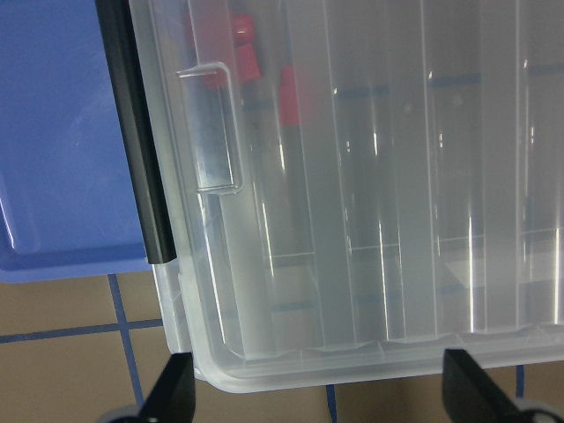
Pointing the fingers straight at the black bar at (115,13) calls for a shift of 116 mm left and 167 mm up.
